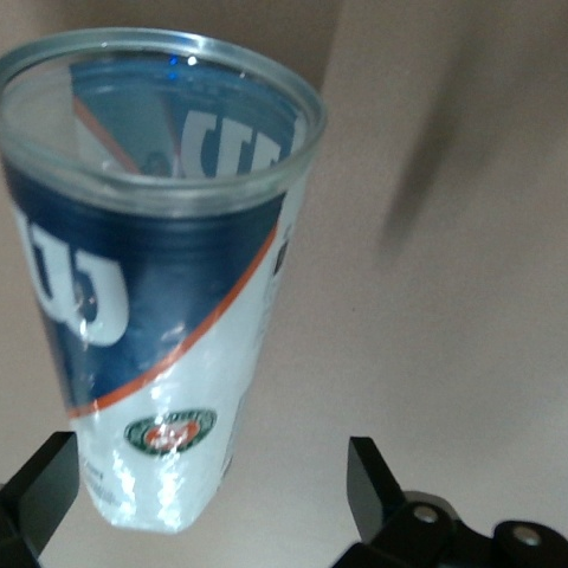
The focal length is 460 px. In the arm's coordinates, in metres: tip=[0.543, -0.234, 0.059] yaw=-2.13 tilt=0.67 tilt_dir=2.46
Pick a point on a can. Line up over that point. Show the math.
Can: pixel (157, 308)
Spot straight below the gripper: (214, 455)
Error right in the picture ≈ -0.006 m
Error up in the picture ≈ 0.087 m
Picture right, in the arm's axes = (cos(yaw), sin(yaw)) = (cos(-2.13), sin(-2.13)) = (-0.531, -0.848)
Picture up, in the arm's axes = (-sin(yaw), cos(yaw)) = (0.848, -0.531)
Move = error right · picture right + error up · picture up = -0.006 · (-0.531, -0.848) + 0.087 · (0.848, -0.531) = (0.077, -0.041) m
New position = tip + move = (0.543, -0.234) + (0.077, -0.041) = (0.620, -0.275) m
Distance to move = √(0.077² + (-0.041)²) = 0.087 m
Lined up already (within 0.02 m)? 0.087 ≥ 0.02, so no
